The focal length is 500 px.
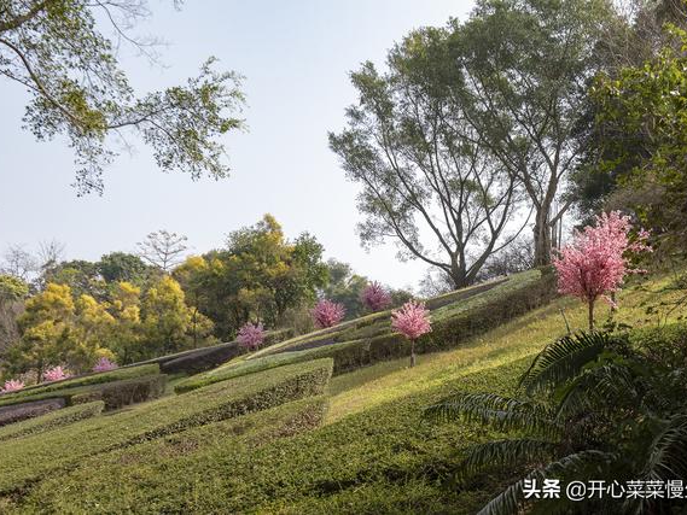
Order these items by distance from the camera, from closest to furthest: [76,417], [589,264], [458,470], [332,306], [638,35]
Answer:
[458,470] < [589,264] < [76,417] < [638,35] < [332,306]

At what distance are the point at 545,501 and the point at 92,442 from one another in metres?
6.57

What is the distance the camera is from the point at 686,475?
2.35 m

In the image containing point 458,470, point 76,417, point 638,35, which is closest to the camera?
point 458,470

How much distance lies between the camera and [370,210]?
2862 centimetres

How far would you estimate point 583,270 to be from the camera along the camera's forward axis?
7.48 metres

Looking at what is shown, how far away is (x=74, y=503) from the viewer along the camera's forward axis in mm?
4721

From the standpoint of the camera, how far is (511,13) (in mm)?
19340

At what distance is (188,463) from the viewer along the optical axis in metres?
5.12

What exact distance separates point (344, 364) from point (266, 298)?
1557 cm

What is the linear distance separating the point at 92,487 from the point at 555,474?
4.56m

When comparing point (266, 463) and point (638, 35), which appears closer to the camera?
point (266, 463)

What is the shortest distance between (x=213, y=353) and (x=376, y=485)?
18.8m

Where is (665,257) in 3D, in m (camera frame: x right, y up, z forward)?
(2.59, 0.00, 4.00)

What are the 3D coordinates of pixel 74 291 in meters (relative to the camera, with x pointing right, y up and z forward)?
(-21.07, -2.65, 39.89)

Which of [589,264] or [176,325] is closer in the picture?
[589,264]

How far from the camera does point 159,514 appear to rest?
4025 millimetres

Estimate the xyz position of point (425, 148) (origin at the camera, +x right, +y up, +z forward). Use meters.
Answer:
(4.19, 5.54, 25.68)

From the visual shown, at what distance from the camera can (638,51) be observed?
14.6m

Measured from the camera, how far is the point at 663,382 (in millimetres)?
2945

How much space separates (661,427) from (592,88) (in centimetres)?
297

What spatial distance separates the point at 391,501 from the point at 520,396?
5.85ft
